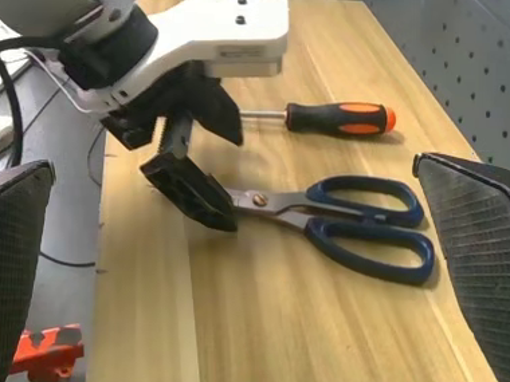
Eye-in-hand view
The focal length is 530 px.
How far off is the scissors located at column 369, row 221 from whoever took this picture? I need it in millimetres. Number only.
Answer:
322
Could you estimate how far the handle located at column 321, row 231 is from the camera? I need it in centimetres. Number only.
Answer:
30.9
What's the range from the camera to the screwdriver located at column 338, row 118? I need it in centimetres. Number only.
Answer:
38.8
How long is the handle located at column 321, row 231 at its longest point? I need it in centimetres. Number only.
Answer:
7.1
